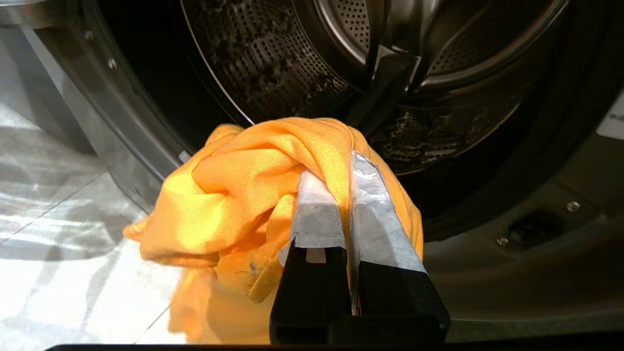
The segment joining the perforated drum at (302, 64) and the spot at pixel (482, 24) has a length of thirty-four centimetres.
Of the spot at pixel (128, 201) and the spot at pixel (489, 14), the more remote from the camera is the spot at pixel (128, 201).
Taking depth into account, the spot at pixel (489, 14) and the spot at pixel (128, 201) are eighty-four centimetres apart.
The range from the camera to the perforated drum at (302, 64) is sixty-three centimetres.
Of the two, the spot at pixel (172, 104) and the spot at pixel (457, 37), the one nearest the camera is the spot at pixel (172, 104).
The 3D distance between the spot at pixel (107, 37) and the spot at pixel (172, 104) comes to nine centimetres.
